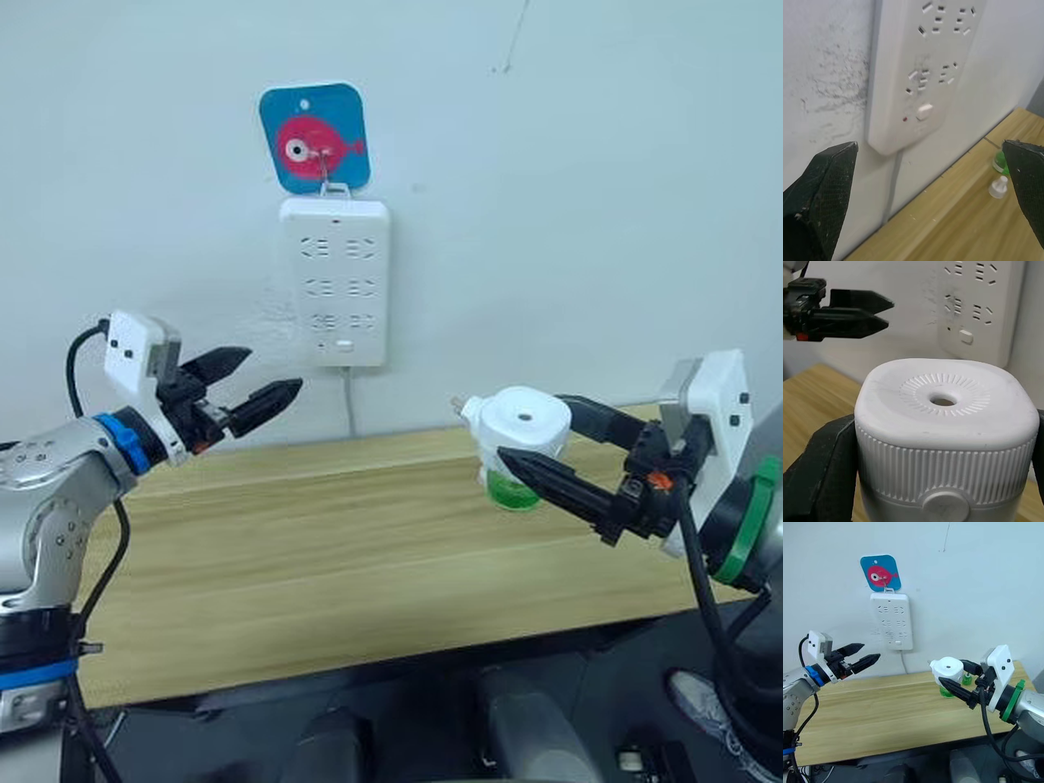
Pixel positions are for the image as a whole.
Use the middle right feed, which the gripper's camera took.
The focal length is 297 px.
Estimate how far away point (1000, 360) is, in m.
0.32
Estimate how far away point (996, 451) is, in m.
0.07
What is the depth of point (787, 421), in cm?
56.8
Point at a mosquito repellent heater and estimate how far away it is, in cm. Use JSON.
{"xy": [944, 444], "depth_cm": 7.4}
